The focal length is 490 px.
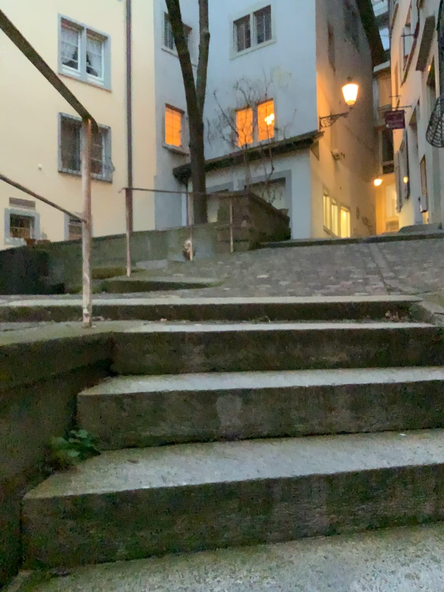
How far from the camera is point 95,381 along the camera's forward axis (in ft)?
5.42

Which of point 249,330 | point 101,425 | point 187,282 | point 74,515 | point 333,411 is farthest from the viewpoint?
point 187,282

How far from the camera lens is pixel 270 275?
3908 mm

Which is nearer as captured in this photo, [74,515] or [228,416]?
[74,515]

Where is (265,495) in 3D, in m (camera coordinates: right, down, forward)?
(0.12, 0.54, 1.30)

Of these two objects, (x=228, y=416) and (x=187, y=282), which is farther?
(x=187, y=282)

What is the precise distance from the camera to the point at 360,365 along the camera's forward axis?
6.47 ft

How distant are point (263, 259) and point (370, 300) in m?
1.96

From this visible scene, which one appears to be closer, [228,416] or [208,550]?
[208,550]

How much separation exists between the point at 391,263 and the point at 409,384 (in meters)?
2.36

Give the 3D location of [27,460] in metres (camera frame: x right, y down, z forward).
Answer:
(-0.48, 0.43, 1.23)

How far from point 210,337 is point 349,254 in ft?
9.33

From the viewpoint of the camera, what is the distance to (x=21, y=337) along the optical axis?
159 cm

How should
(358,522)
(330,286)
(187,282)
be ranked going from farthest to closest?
(187,282) → (330,286) → (358,522)

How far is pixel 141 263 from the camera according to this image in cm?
461

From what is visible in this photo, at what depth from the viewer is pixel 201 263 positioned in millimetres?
4648

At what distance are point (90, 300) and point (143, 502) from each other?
4.44 feet

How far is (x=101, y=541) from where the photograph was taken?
3.95 ft

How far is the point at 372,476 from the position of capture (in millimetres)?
1377

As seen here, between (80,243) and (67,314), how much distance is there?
1.22 ft

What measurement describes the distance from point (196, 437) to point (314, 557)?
0.52 meters

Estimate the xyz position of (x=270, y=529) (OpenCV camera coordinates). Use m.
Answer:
(0.13, 0.63, 1.30)

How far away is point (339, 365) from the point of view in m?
1.97
